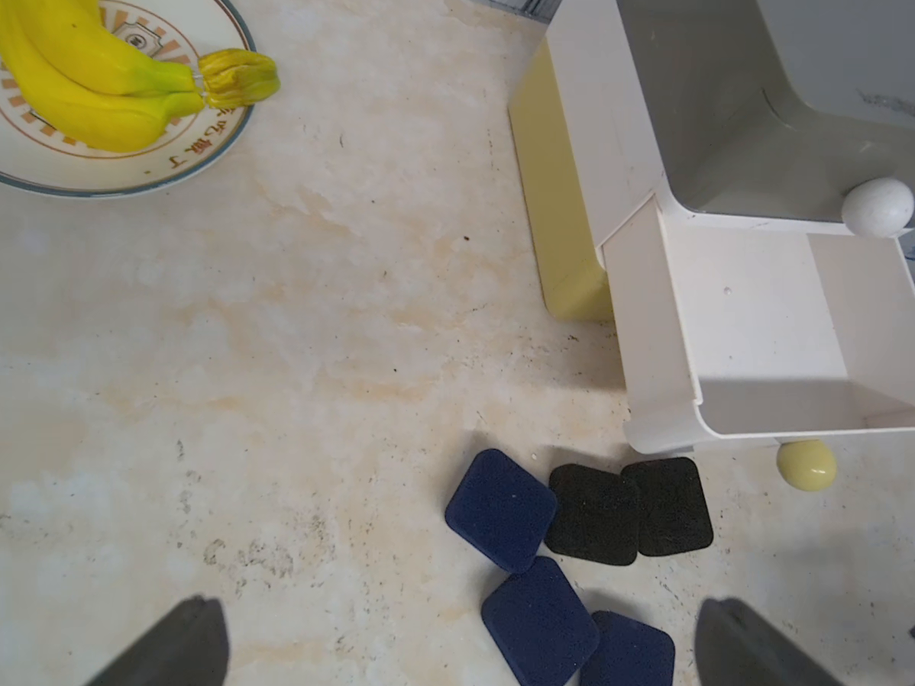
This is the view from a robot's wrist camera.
Question: What's the left-right and up-down distance between where the gripper is pointing and the plate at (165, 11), in centimetres?
Answer: left by 19.5, then up by 10.7

Question: Could you estimate how far the plate is from the camera, in centimetres? Just the number.
Answer: 35.8

